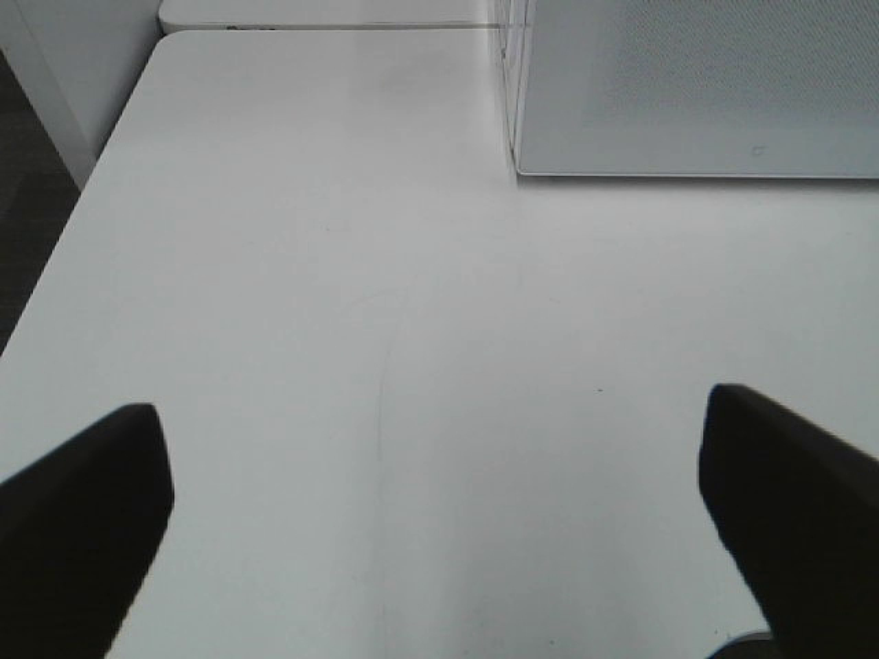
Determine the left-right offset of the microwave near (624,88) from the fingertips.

Right by 13.4 centimetres

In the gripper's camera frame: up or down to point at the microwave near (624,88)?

Up

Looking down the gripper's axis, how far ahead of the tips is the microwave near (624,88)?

~38.7 centimetres

